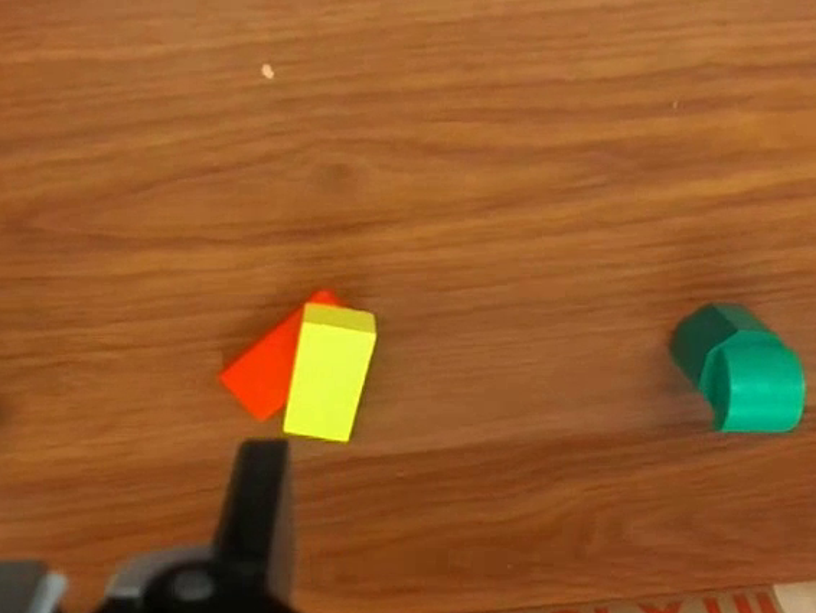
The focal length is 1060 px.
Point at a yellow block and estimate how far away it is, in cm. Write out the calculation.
Location: (336, 328)
Edge pixels: (295, 366), (364, 379)
Apparent span = √((364 − 295)² + (379 − 366)²) = 70 px
Actual span ≈ 3.0 cm
Distance = focal length × actual span / apparent span = 1060 × 3.0 / 70 = 45.4 cm
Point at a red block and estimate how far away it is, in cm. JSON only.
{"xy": [260, 374], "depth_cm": 46.1}
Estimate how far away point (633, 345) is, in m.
0.47
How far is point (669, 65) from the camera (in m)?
0.43
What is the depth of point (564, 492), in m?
0.50
